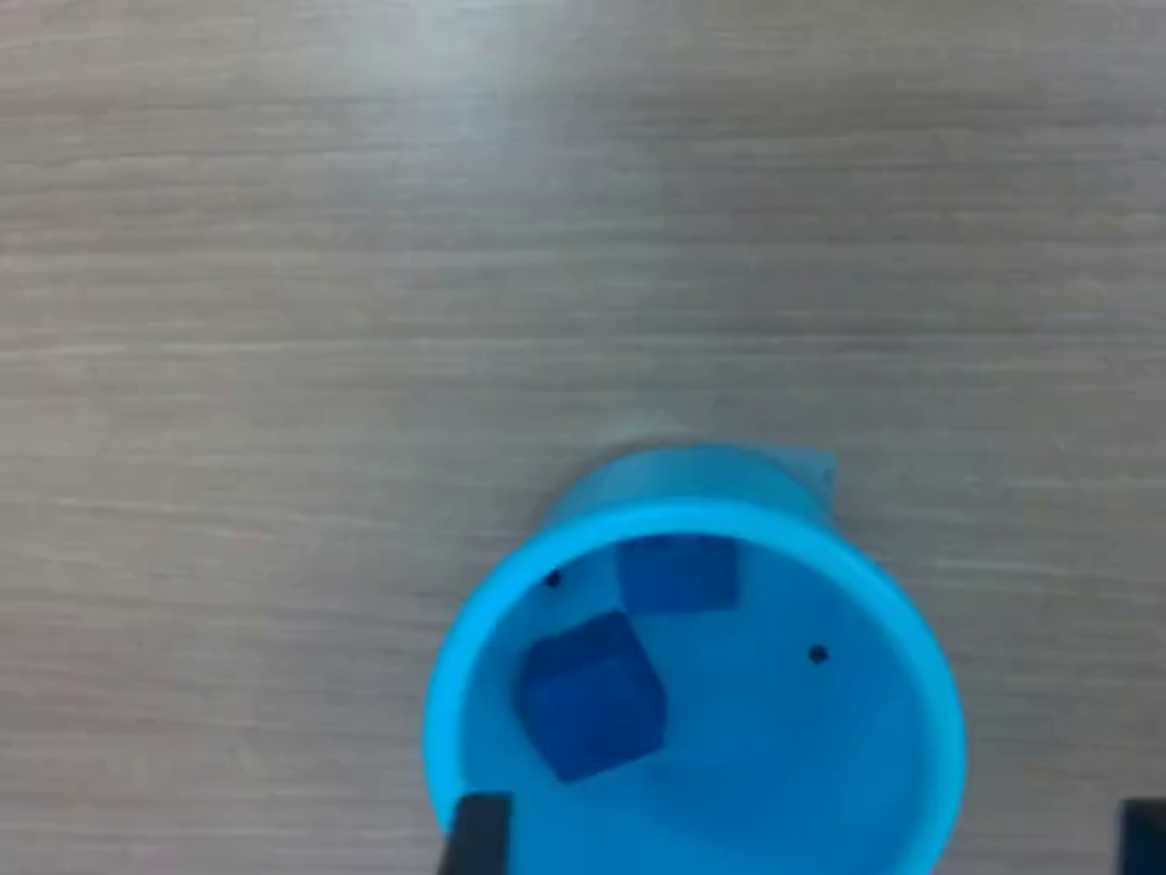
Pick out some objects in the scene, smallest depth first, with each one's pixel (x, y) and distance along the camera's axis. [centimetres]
1. blue cube: [589, 697], 24.9 cm
2. blue cube: [673, 573], 25.0 cm
3. blue plastic cup: [815, 722], 26.5 cm

